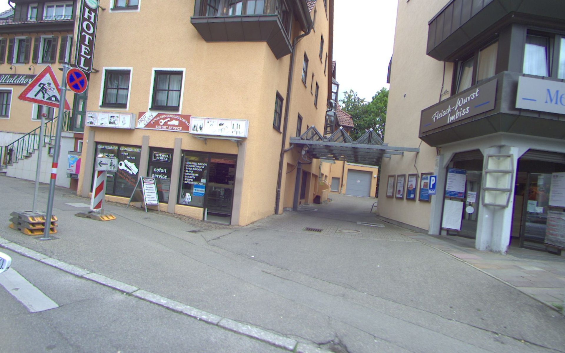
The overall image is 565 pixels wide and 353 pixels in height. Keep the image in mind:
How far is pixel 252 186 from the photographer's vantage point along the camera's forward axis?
8.85 meters

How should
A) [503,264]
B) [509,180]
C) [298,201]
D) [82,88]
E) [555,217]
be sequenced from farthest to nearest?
1. [298,201]
2. [555,217]
3. [509,180]
4. [503,264]
5. [82,88]

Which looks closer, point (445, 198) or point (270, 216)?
point (445, 198)

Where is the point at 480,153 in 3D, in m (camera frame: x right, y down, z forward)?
(5.19, -0.79, 7.67)

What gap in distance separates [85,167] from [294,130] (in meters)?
8.03

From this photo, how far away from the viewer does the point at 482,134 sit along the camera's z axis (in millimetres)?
7131

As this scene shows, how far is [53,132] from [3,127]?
3.58 metres

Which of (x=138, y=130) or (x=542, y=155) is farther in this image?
(x=138, y=130)

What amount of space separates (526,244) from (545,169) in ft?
7.99

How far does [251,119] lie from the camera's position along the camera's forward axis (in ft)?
29.0

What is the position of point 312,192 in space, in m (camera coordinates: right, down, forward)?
(2.03, 0.54, 20.32)

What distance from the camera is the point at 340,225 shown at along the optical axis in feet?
33.4

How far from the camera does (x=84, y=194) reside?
33.5ft

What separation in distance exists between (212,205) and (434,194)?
319 inches

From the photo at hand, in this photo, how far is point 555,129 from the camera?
644 centimetres

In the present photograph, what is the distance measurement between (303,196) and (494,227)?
1099 cm

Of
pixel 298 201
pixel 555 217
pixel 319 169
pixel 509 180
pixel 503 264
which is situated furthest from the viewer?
pixel 319 169

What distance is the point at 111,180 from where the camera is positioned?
11.1 m

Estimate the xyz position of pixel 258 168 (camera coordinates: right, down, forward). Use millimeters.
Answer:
(-808, -493, 9197)

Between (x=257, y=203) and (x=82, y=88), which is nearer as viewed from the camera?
(x=82, y=88)

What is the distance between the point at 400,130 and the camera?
12.7 metres

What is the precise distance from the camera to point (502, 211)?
6.78 m

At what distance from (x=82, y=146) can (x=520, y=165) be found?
1543cm
